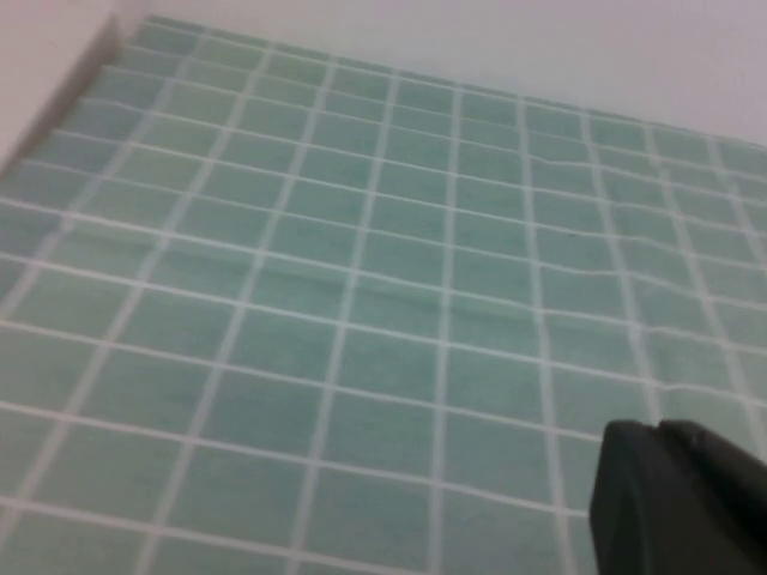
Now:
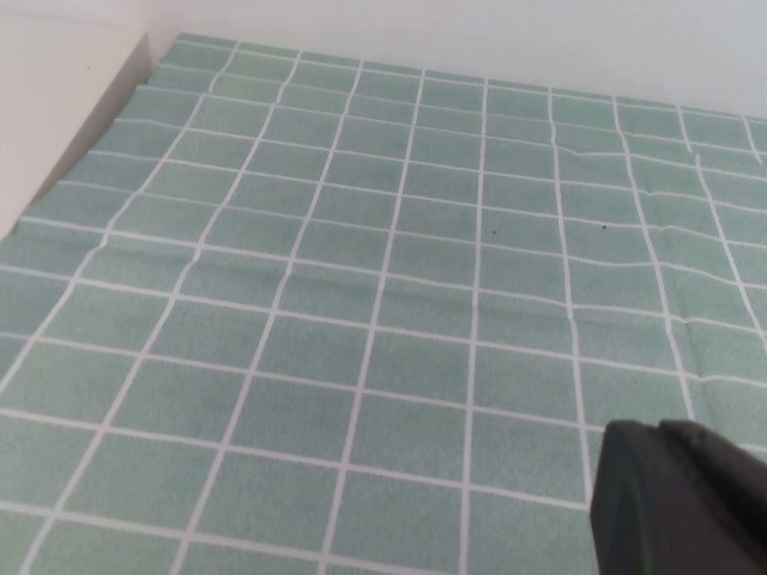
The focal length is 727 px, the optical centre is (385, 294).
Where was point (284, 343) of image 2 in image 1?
[255, 336]
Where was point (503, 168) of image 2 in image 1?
[475, 171]
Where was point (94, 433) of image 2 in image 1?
[56, 421]
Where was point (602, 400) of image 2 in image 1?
[570, 405]
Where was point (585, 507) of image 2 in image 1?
[554, 508]
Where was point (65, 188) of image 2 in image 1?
[26, 167]
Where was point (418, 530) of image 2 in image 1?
[390, 528]
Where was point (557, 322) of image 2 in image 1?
[528, 326]
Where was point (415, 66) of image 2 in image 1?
[388, 65]
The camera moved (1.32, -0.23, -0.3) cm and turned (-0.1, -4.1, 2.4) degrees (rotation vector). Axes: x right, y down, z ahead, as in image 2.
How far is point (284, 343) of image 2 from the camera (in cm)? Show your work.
Match in image 1: (255, 336)
Lens distortion: small
With the camera's turn undone = (255, 336) rotated by (0.1, 4.1, -2.4) degrees = (310, 339)
Disparity in x = 310 - 284 = 26 px
Pixels from centre = 310 - 385 = -75 px
Depth = (focal length * move right - pixels from centre * move ahead) / disparity = (727 * 1.32 - (-75) * (-0.3)) / 26 = (959.64 - 22.5) / 26 = 937.14 / 26 = 36.0 cm
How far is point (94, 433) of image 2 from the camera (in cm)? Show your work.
Match in image 1: (56, 421)
Lens distortion: small
With the camera's turn undone = (56, 421) rotated by (0.1, 4.1, -2.4) degrees = (122, 428)
Disparity in x = 122 - 94 = 28 px
Pixels from centre = 122 - 385 = -263 px
Depth = (focal length * move right - pixels from centre * move ahead) / disparity = (727 * 1.32 - (-263) * (-0.3)) / 28 = (959.64 - 78.9) / 28 = 880.74 / 28 = 31.5 cm
